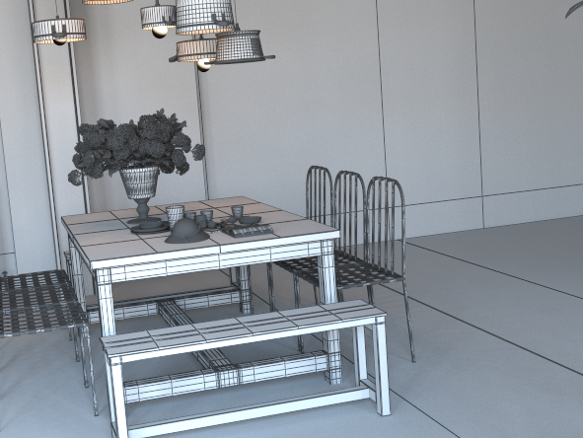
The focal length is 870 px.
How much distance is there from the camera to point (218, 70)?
763 centimetres

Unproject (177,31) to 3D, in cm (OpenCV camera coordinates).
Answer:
(-59, -97, 446)

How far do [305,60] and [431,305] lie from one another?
115 inches

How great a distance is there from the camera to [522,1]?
8.53m

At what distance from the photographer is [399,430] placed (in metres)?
3.85

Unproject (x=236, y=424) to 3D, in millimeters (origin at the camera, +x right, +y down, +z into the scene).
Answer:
(-254, 942, 4012)

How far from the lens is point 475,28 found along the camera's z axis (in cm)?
840

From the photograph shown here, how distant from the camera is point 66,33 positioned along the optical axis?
5134mm

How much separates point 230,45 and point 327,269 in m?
1.38

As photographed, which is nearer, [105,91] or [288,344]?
[288,344]

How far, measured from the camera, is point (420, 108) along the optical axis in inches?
327

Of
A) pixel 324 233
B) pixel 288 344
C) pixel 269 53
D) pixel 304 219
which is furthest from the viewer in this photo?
pixel 269 53

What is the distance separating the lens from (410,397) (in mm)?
4242

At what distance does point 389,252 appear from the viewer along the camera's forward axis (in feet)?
25.6

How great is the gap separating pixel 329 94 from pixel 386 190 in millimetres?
3359

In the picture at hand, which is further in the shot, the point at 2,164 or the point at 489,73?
the point at 489,73

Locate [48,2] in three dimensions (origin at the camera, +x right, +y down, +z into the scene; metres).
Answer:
(-1.84, -1.65, 6.51)

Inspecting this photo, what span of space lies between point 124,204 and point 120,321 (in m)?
1.59

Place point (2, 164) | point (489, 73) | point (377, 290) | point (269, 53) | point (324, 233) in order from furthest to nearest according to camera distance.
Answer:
point (489, 73) > point (269, 53) > point (2, 164) > point (377, 290) > point (324, 233)

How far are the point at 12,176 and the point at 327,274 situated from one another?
364 cm

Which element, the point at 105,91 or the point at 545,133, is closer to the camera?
the point at 105,91

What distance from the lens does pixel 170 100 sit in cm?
735

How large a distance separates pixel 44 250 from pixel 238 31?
3.22m
